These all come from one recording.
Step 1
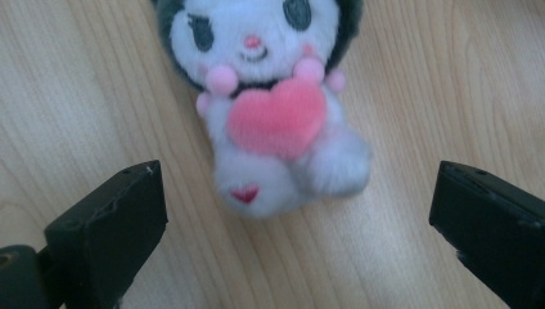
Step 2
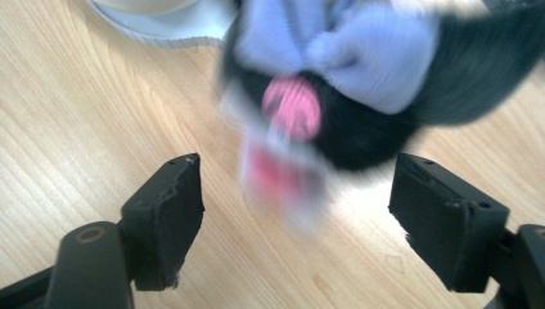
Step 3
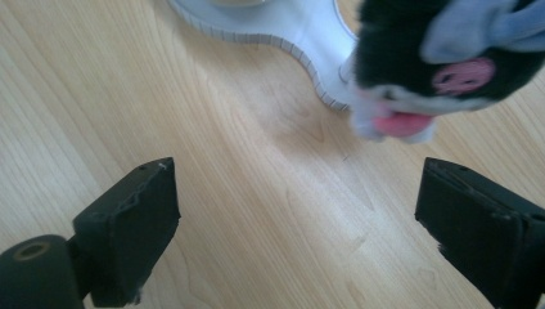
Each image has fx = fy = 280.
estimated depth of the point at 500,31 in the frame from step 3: 9.6 cm
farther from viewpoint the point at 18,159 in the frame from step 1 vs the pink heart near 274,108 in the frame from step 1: the point at 18,159 in the frame from step 1
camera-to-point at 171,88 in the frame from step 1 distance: 13.0 cm
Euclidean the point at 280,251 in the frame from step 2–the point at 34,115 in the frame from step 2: 23.6 cm
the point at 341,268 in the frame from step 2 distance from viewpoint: 23.2 cm
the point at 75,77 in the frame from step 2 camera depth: 23.4 cm
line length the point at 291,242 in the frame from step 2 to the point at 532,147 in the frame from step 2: 22.2 cm
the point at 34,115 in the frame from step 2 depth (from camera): 23.3 cm
